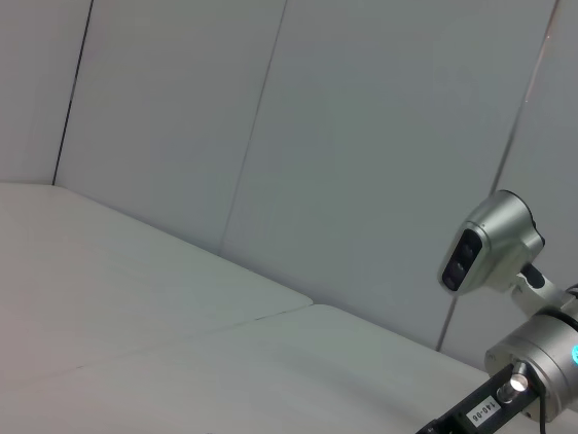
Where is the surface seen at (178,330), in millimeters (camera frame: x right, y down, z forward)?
(-118, 122, 666)

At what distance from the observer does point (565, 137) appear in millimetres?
795

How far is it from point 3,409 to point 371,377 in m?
0.391

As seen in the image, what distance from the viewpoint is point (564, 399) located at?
0.443m

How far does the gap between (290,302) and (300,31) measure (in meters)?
0.417

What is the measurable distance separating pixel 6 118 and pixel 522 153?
82.0 cm

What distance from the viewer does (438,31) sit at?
0.876 m

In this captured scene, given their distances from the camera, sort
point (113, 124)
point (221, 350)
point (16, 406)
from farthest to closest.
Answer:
point (113, 124)
point (221, 350)
point (16, 406)

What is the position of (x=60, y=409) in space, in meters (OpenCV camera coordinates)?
(-0.165, 0.140, 0.451)

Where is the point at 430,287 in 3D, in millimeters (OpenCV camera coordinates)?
(197, 98, 877)

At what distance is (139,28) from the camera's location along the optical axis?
110.7 centimetres

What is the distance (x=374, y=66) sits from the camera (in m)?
0.917

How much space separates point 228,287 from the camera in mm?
875

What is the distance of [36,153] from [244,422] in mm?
811

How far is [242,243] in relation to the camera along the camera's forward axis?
1.024m

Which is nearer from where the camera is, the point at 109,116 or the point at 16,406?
the point at 16,406

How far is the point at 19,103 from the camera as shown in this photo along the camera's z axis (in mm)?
1075

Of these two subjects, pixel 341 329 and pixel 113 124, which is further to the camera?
pixel 113 124

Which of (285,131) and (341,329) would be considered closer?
(341,329)

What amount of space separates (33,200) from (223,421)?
0.679 m

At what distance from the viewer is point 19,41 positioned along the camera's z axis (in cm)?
103.8

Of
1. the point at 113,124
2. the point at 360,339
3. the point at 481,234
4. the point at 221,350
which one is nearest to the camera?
the point at 481,234

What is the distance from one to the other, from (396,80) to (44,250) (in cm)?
53.3
